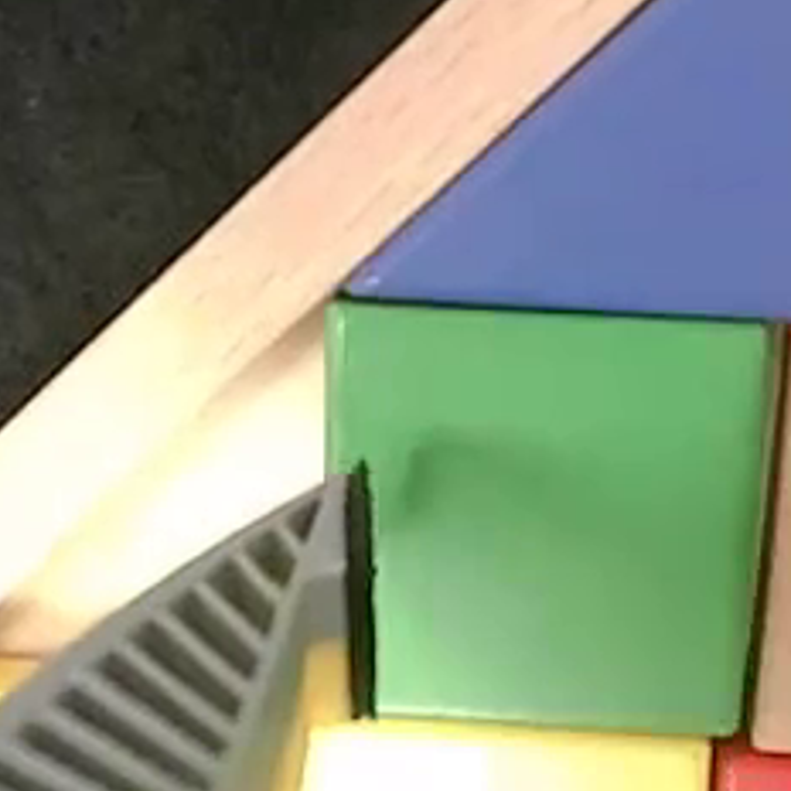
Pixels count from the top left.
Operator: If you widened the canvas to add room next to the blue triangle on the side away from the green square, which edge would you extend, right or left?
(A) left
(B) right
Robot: B
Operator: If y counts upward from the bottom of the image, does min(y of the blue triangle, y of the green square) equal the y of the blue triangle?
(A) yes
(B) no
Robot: B
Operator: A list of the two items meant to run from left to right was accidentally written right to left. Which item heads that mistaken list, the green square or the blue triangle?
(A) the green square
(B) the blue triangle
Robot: B
